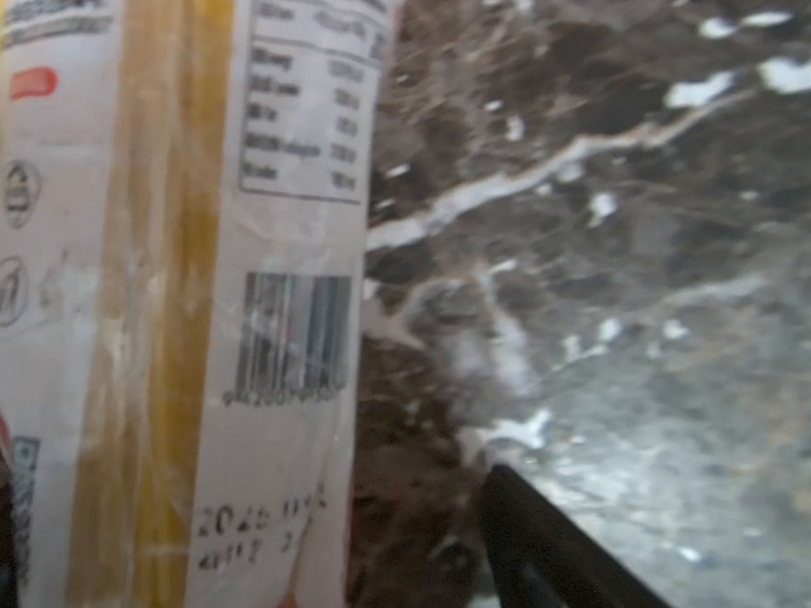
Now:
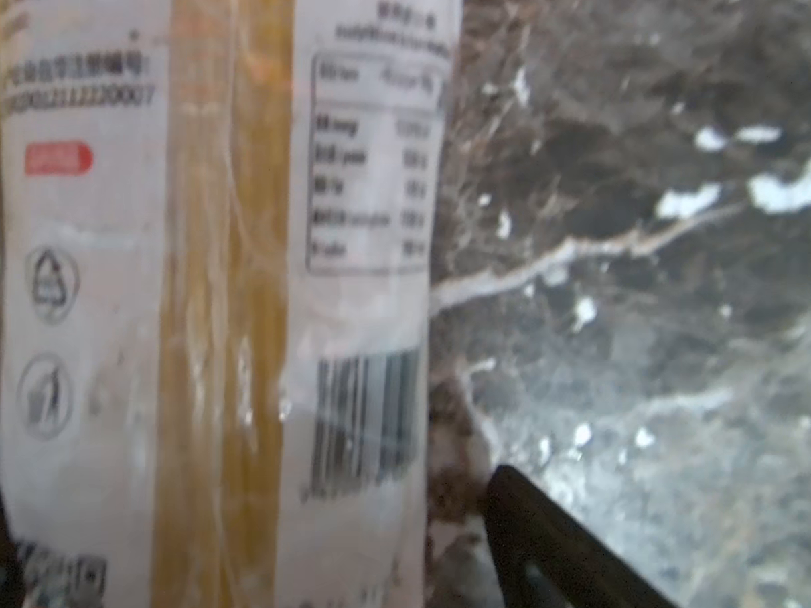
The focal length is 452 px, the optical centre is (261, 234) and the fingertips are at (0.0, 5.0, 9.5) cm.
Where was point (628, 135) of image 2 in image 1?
[632, 32]
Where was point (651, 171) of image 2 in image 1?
[658, 64]
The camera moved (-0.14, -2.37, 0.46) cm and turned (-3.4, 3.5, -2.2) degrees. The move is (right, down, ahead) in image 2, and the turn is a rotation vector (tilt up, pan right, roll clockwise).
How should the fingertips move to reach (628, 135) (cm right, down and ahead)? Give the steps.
In image 1: (632, 32)
Lens distortion: small
Without the rotation = (632, 32) rotated by (3.4, -3.5, 2.2) degrees = (605, 23)
Parallax in y = 23 - 135 = -112 px
Pixels from centre = 23 - 234 = -211 px
Depth = (focal length · move down - pixels from centre · move ahead) / parallax = (452 · (-2.37) - (-211) · 0.46) / (-112) = (-1071.24 - (-97.06)) / (-112) = -974.18 / (-112) = 8.7 cm
Right of the camera = (x - centre x) · depth / focal length = (628 - 261) · 8.7 / 452 = 7.1 cm
Down from the camera = (y - centre y) · depth / focal length = (135 - 234) · 8.7 / 452 = -1.9 cm
Offset = (right, down, depth) - fingertips = (7.1, -1.9, 8.7) - (0.0, 5.0, 9.5) = (7.1, -6.9, -0.8) cm
If I closed now, would that point be between the fingertips? no
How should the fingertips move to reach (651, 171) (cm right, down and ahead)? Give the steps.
In image 1: (658, 64)
Lens distortion: small
Without the rotation = (658, 64) rotated by (3.4, -3.5, 2.2) degrees = (626, 57)
Parallax in y = 57 - 171 = -114 px
Pixels from centre = 57 - 234 = -177 px
Depth = (focal length · move down - pixels from centre · move ahead) / parallax = (452 · (-2.37) - (-177) · 0.46) / (-114) = (-1071.24 - (-81.42)) / (-114) = -989.82 / (-114) = 8.7 cm
Right of the camera = (x - centre x) · depth / focal length = (651 - 261) · 8.7 / 452 = 7.5 cm
Down from the camera = (y - centre y) · depth / focal length = (171 - 234) · 8.7 / 452 = -1.2 cm
Offset = (right, down, depth) - fingertips = (7.5, -1.2, 8.7) - (0.0, 5.0, 9.5) = (7.5, -6.2, -0.8) cm
If I closed now, would that point be between the fingertips? no
